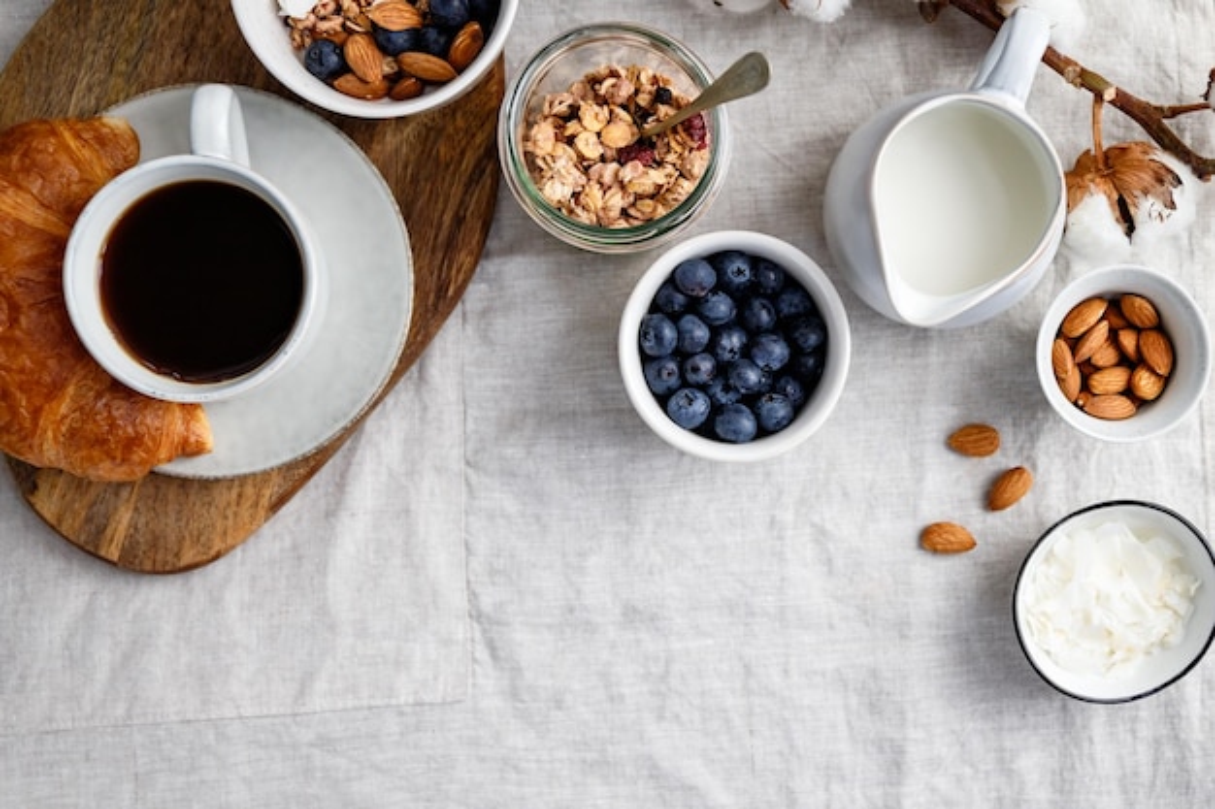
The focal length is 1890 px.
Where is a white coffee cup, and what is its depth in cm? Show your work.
Position in the image: (193, 266)
Edges: (177, 398), (220, 88)
Apparent size = sqrt((220 - 177)**2 + (398 - 88)**2) = 313 px
Actual size ~ 12.1 cm
Depth = focal length * actual size / apparent size = 1890 * 12.1 / 313 = 73.1 cm
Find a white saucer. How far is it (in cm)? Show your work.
Position in the image: (350, 264)
Edges: (288, 101), (319, 447)
Apparent size = sqrt((319 - 288)**2 + (447 - 101)**2) = 347 px
Actual size ~ 13.8 cm
Depth = focal length * actual size / apparent size = 1890 * 13.8 / 347 = 75.2 cm
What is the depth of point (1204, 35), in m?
0.799
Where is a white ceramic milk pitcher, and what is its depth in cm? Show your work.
Position in the image: (952, 194)
Edges: (886, 315), (1045, 16)
Apparent size = sqrt((1045 - 886)**2 + (315 - 16)**2) = 339 px
Actual size ~ 13.4 cm
Depth = focal length * actual size / apparent size = 1890 * 13.4 / 339 = 74.7 cm
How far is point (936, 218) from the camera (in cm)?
75.2
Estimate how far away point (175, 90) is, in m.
0.741
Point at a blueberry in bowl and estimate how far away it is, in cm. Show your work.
Position in the image: (734, 346)
Edges: (620, 344), (849, 350)
Apparent size = sqrt((849 - 620)**2 + (350 - 344)**2) = 229 px
Actual size ~ 9.2 cm
Depth = focal length * actual size / apparent size = 1890 * 9.2 / 229 = 75.9 cm
